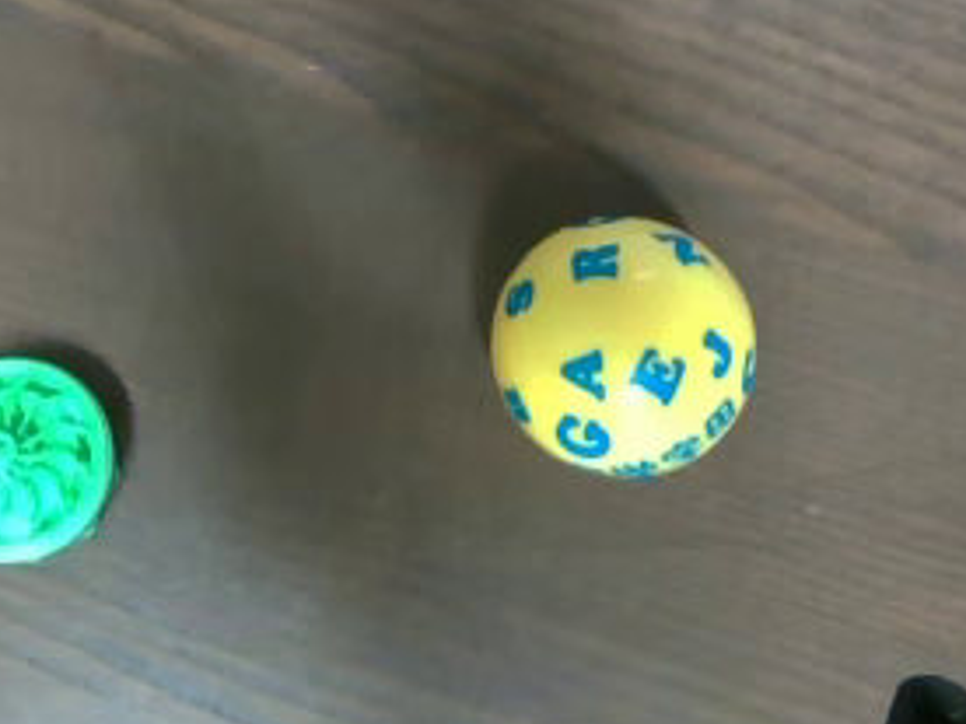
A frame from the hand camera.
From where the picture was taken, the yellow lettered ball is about 26 centimetres away.
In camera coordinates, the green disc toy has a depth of 29 centimetres.
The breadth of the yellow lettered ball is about 6 centimetres.
